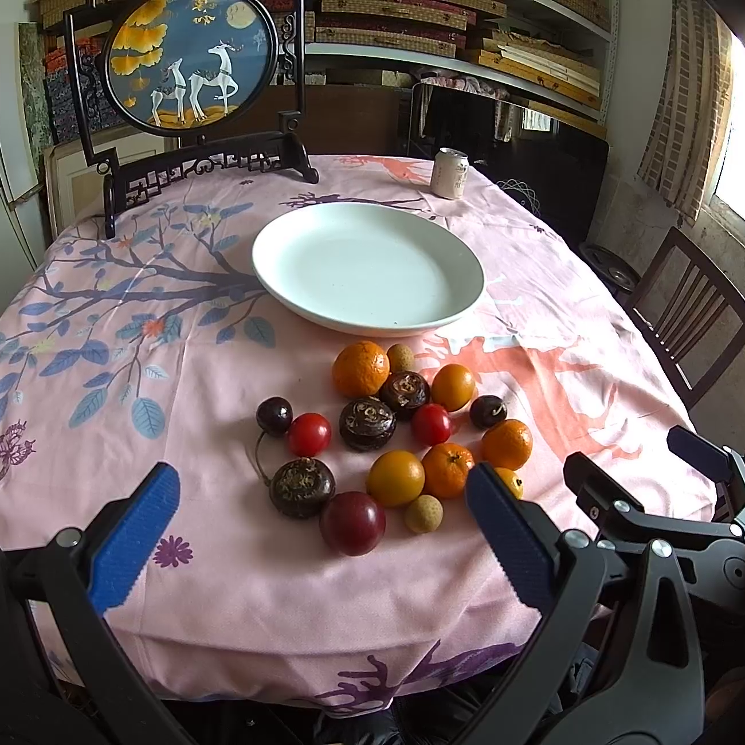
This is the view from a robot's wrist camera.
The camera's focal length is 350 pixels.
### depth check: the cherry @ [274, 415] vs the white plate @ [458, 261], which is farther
white plate

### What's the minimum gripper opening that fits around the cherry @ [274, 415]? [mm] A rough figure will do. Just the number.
26

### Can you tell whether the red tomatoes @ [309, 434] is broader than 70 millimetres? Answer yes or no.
No.

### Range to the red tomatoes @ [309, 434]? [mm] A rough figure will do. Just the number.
232

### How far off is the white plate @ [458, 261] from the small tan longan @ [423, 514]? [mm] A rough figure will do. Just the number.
305

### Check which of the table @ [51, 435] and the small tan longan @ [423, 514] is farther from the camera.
table

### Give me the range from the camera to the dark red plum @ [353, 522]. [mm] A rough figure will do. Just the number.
181

